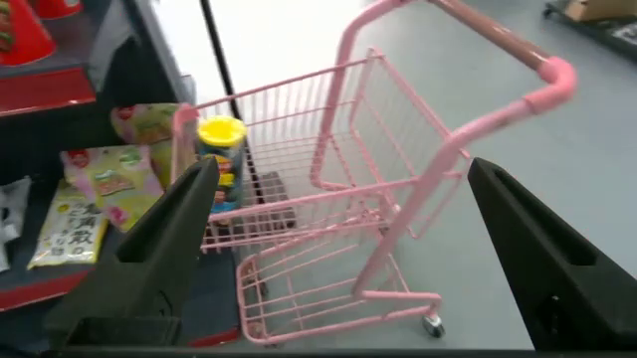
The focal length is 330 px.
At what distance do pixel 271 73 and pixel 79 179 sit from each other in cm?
171.1

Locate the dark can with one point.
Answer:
[221,158]

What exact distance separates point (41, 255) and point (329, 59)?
1995 mm

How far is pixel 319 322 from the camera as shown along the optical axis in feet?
3.476

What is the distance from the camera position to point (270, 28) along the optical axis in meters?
2.601

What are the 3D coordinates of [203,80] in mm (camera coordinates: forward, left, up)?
(2145, 742, 658)

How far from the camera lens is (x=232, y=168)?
0.514 metres

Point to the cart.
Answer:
(399, 199)

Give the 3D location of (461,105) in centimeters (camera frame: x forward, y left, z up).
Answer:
(191.4, -84.6, 43.6)

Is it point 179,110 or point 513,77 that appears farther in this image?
point 513,77

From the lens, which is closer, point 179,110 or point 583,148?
point 179,110

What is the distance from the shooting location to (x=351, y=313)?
107.7 centimetres

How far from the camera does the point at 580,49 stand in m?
2.227

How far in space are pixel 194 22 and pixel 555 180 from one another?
2700 millimetres

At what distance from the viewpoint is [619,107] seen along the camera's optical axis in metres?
1.831

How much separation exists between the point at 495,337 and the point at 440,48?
1983mm

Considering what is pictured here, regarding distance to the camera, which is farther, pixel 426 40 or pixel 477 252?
pixel 426 40

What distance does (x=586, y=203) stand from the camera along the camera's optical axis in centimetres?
142.1

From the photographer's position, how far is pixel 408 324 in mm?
1081
